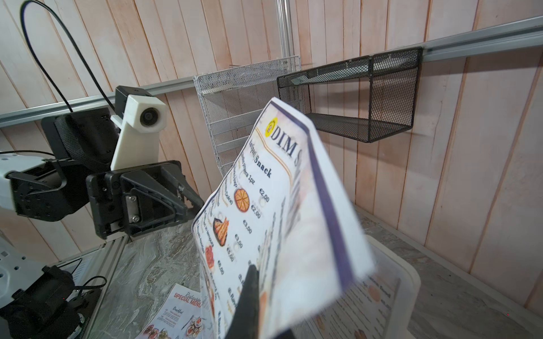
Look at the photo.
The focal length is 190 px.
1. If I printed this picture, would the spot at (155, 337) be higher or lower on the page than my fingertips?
In the picture, the spot at (155, 337) appears lower than the fingertips.
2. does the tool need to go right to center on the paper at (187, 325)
No
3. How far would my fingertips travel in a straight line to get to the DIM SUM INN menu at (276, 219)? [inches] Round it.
1 inch from the fingertips.
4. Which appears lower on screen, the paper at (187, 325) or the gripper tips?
The paper at (187, 325) is lower in the camera image.
